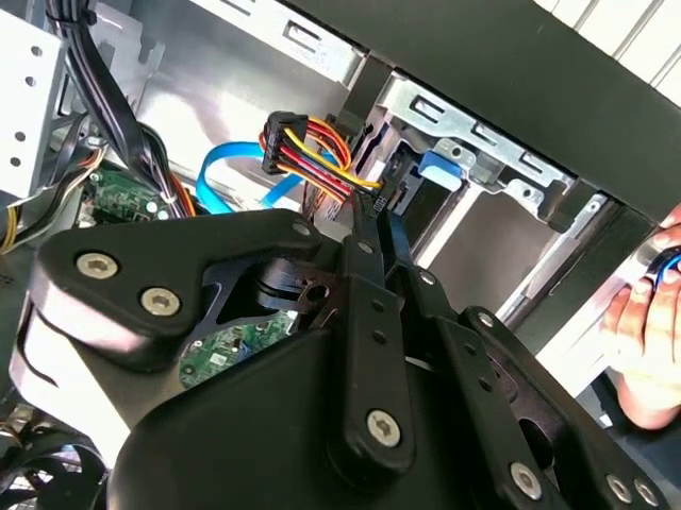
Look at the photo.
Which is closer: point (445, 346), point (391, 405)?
point (391, 405)
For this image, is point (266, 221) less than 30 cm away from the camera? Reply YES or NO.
YES
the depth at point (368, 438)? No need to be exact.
It's 6 cm away.
